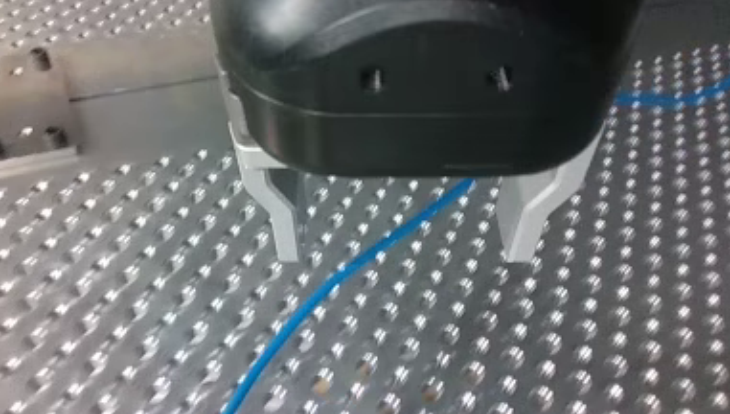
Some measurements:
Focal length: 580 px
Input: Can you tell if pixel (280,332) is closer to the camera than pixel (20,62)?
Output: Yep.
Input: How far are pixel (663,219) and pixel (0,121) from each other?
Output: 14 in.
Input: Need depth of pixel (0,121) from the camera.
Output: 12 in.
Input: Tell me the distance from the viewpoint to pixel (684,50).
Output: 18 in.
Input: please estimate depth for pixel (248,198)
Output: 12 in.
